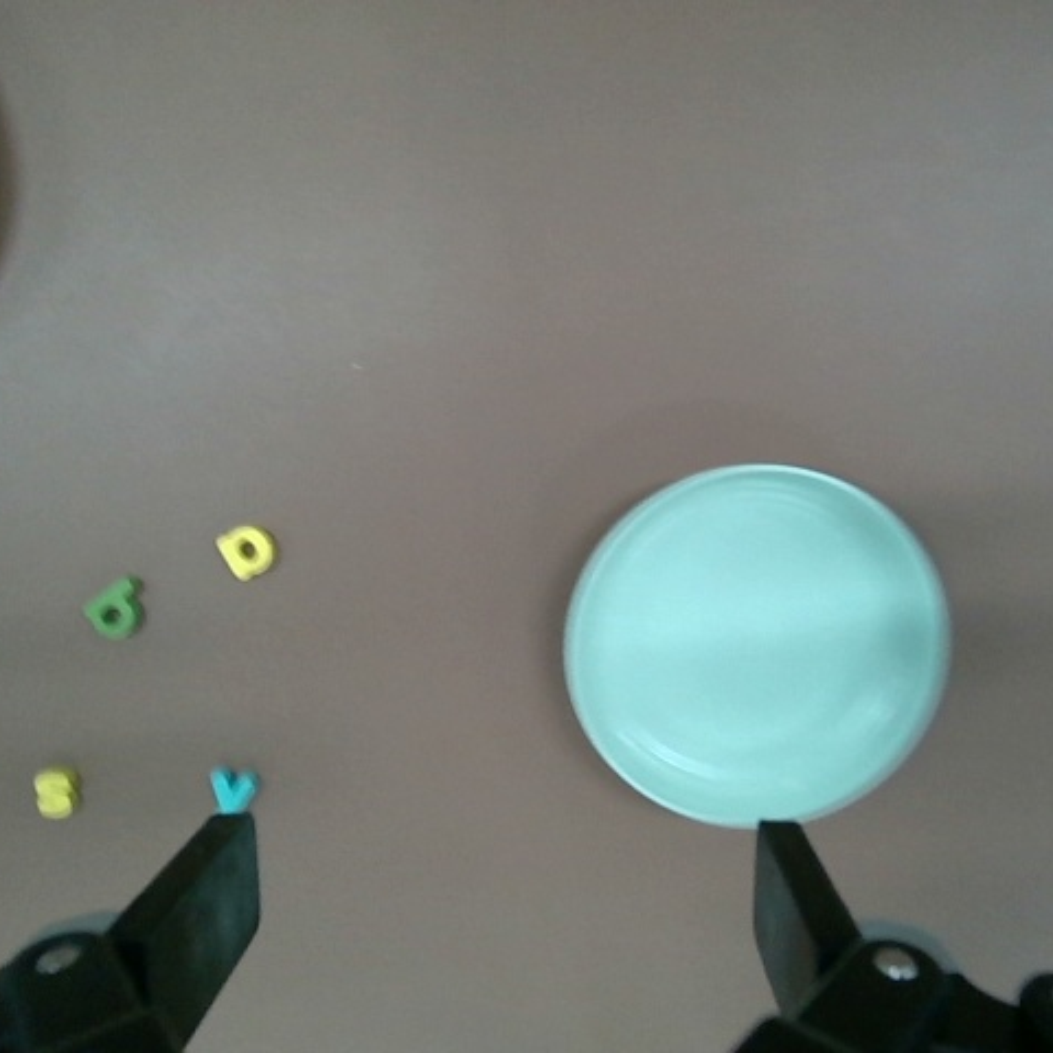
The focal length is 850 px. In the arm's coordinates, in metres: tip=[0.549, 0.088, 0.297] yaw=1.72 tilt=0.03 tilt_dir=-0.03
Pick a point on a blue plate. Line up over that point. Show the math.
Blue plate: pixel (755, 641)
Spot straight below the gripper: (546, 560)
Gap right in the image ≈ 0.114 m
Gap up in the image ≈ -0.047 m
Image right, in the arm's axes = (cos(yaw), sin(yaw)) = (cos(1.72), sin(1.72)) = (-0.149, 0.989)
Image up, in the arm's axes = (-sin(yaw), cos(yaw)) = (-0.989, -0.149)
Move = gap right × image right + gap up × image up = 0.114 × (-0.149, 0.989) + (-0.047) × (-0.989, -0.149) = (0.029, 0.120) m
Target = tip + move = (0.549, 0.088) + (0.029, 0.120) = (0.578, 0.208) m
Length of the move = √(0.029² + 0.120²) = 0.123 m
Already lined up (within 0.02 m)? 0.123 ≥ 0.02, so no
